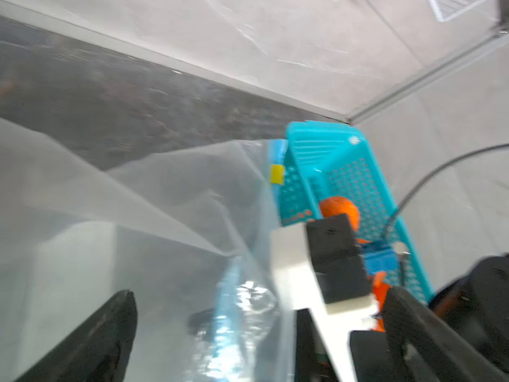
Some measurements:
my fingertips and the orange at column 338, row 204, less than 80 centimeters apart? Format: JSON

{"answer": true}

